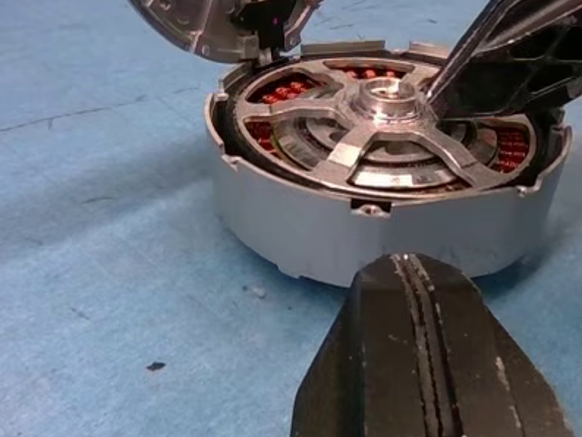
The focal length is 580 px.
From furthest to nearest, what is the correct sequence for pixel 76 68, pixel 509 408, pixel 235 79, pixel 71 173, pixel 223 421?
pixel 76 68 → pixel 71 173 → pixel 235 79 → pixel 223 421 → pixel 509 408

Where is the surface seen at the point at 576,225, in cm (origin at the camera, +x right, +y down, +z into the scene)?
(8.5, 0.2, 16.4)

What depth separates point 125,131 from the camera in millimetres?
209

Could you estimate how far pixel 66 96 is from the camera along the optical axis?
231mm

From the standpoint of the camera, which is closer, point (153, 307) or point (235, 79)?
point (153, 307)

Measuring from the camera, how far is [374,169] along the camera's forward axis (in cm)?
13.3

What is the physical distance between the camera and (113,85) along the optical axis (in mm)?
238

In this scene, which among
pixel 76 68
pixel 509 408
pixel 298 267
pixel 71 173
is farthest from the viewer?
pixel 76 68

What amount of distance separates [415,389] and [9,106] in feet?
0.682

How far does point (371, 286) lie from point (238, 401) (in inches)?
2.01

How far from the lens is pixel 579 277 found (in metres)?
0.145

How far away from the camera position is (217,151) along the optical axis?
0.459 ft

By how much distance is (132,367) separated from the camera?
0.126 m

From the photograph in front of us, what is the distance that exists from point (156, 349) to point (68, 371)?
1.8 cm

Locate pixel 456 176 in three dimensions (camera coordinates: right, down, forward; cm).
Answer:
(3.8, -1.0, 13.1)

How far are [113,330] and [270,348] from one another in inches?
1.41

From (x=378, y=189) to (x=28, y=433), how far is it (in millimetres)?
86

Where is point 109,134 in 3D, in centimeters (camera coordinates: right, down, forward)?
(-6.3, -2.9, 20.7)

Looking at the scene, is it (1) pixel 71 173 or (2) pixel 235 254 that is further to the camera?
(1) pixel 71 173

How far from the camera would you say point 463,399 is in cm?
6.1

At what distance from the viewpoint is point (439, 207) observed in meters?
0.122

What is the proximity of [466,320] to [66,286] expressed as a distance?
106mm

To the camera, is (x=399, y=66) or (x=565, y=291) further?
(x=399, y=66)
